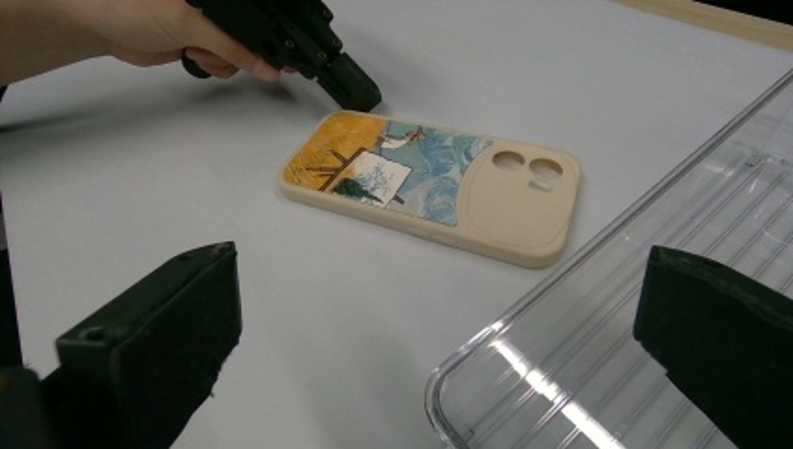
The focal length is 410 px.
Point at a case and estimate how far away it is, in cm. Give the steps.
Position in the image: (431, 184)
Opposite edges: (304, 144), (571, 217)
Size in the image = √((571 − 304)² + (217 − 144)²) = 277 px
Physical size ≈ 16.5 cm
Distance from the camera = focal length × physical size / size in the image = 410 × 16.5 / 277 = 24.4 cm
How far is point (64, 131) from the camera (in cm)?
33.1
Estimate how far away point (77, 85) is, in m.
0.381
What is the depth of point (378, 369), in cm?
17.7
